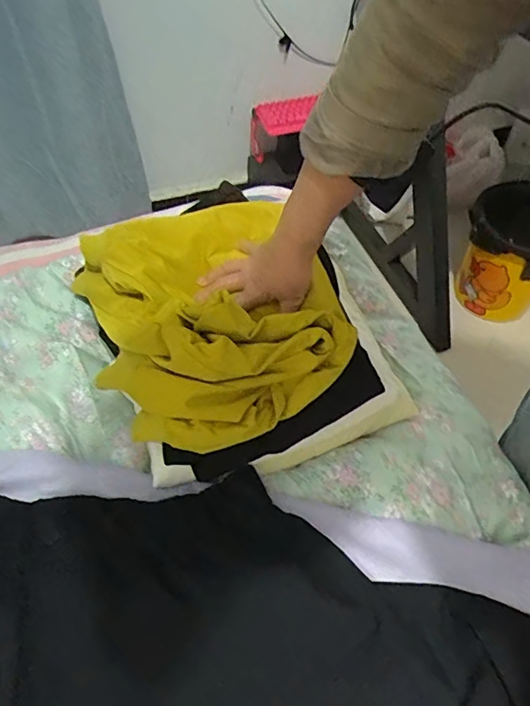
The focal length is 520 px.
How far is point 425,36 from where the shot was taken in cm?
34.3

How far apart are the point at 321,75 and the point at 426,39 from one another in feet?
3.84

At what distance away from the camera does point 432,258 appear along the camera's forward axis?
1.25m

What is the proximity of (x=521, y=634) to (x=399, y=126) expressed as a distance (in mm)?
435

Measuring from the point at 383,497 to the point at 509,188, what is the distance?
115.3 cm

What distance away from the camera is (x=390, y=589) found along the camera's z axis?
0.45 meters

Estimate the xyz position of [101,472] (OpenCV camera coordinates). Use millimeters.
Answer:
(-168, 122, 534)

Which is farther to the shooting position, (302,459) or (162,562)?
(302,459)

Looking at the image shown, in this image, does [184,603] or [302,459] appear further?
[302,459]

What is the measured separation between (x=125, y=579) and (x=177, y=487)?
114 millimetres

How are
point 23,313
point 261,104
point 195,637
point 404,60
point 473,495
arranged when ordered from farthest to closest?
point 261,104
point 23,313
point 473,495
point 195,637
point 404,60

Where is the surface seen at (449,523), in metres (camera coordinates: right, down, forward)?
(0.187, 0.172, 0.526)

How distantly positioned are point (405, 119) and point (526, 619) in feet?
1.41

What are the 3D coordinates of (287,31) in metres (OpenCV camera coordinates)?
(0.053, -0.770, 1.245)

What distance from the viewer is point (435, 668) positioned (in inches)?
16.70

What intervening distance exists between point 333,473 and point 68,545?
0.884 feet

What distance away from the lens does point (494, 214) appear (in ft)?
4.57

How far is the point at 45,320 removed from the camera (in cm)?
64.1

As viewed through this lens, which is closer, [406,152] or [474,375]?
[406,152]

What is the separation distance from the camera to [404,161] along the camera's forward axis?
16.88 inches

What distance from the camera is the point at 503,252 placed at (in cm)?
122.7

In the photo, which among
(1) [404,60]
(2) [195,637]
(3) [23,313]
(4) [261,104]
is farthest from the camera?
(4) [261,104]

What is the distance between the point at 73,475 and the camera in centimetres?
52.1
